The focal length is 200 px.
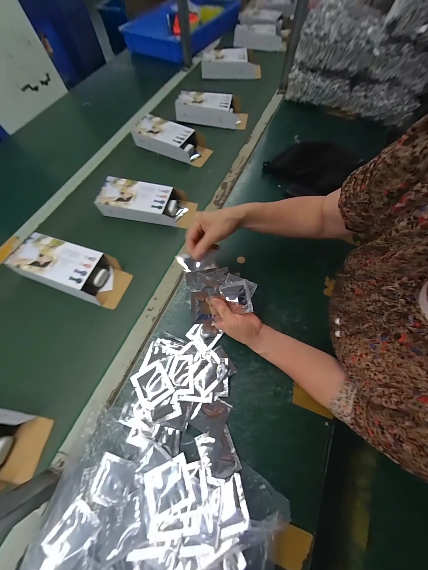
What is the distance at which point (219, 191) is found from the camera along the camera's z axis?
23.89 inches

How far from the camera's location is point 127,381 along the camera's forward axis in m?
0.40

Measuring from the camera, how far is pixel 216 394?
15.17 inches

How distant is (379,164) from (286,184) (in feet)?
1.31

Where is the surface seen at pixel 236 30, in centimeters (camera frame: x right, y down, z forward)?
(12.4, -142.2, 110.3)

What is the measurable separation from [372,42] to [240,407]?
3.989 feet

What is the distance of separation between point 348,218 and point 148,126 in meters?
0.68

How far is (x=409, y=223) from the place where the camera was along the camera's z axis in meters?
0.22

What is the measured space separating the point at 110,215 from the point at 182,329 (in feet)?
1.28

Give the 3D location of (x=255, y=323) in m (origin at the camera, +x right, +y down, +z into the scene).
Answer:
(0.083, 0.078, 0.397)

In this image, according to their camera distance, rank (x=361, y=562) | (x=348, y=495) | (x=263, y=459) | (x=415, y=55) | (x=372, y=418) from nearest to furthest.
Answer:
(x=372, y=418) → (x=263, y=459) → (x=415, y=55) → (x=361, y=562) → (x=348, y=495)

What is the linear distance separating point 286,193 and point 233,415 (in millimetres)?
588

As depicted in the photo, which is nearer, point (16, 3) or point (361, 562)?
point (361, 562)

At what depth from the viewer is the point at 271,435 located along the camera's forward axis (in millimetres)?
377

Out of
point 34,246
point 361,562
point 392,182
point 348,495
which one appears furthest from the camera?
point 348,495

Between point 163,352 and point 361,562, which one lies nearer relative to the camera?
point 163,352

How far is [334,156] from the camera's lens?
581mm

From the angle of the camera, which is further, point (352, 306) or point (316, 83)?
point (316, 83)

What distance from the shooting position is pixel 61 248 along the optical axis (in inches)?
18.24

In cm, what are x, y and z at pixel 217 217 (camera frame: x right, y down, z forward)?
(0.7, -13.0, 38.0)

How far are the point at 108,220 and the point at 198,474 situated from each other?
0.62m

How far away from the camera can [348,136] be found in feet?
2.60

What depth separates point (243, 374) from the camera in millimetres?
407
